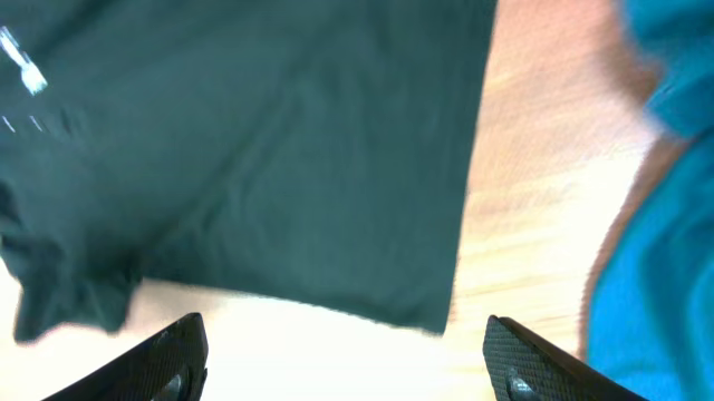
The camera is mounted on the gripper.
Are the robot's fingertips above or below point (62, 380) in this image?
Above.

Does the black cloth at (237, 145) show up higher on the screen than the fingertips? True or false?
True.

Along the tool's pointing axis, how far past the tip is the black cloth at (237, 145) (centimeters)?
24.5cm.

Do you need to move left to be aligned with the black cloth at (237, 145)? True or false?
True

